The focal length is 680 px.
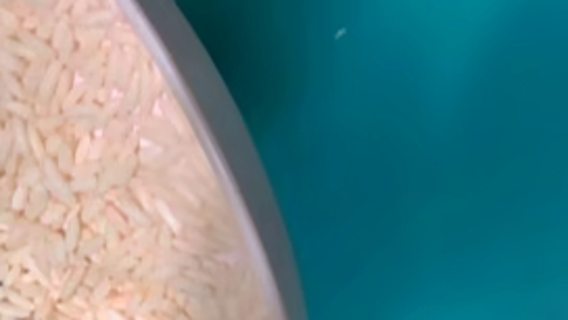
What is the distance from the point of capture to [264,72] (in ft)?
0.66

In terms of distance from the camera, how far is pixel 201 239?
10.1cm

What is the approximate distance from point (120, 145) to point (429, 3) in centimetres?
10.8

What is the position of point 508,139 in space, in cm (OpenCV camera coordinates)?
(6.1, -0.6, 18.3)

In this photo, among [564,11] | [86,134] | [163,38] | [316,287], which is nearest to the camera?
[163,38]

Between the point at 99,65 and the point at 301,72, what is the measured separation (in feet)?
0.34

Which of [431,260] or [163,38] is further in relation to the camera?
[431,260]

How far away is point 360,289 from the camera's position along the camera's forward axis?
209 mm

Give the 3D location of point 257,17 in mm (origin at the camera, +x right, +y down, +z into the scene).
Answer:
(-7, -41, 197)

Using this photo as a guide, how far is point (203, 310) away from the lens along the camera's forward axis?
10.3cm

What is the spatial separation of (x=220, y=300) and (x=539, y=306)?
12.6cm

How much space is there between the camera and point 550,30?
173mm

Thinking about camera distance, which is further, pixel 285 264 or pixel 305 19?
pixel 305 19

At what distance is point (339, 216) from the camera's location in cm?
20.6

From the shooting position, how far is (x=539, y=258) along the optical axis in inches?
7.44

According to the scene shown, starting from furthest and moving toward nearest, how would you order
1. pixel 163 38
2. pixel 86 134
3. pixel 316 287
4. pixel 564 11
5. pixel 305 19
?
1. pixel 316 287
2. pixel 305 19
3. pixel 564 11
4. pixel 86 134
5. pixel 163 38

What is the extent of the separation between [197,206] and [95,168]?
0.060 ft

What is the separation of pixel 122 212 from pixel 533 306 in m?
0.14

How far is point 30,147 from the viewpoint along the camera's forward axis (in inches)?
4.27

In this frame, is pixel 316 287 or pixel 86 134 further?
pixel 316 287

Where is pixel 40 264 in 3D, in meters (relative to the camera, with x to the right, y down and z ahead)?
(-0.040, 0.017, 0.114)

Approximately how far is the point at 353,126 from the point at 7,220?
0.354 feet

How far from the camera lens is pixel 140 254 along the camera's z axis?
4.18 inches
